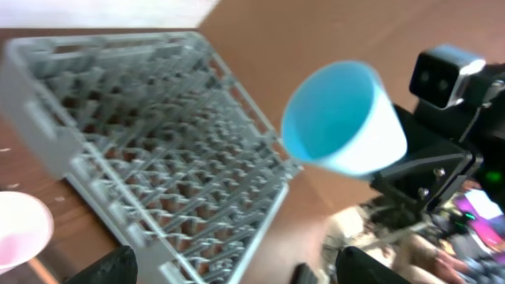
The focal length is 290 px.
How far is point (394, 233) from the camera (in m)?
2.43
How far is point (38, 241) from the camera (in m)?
0.29
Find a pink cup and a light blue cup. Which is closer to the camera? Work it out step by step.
Pink cup: pixel (3, 226), depth ≈ 29.2 cm
Light blue cup: pixel (346, 120), depth ≈ 21.2 cm
Compare the depths: 21.2 < 29.2
Closer to the camera: light blue cup
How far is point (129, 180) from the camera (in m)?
0.49
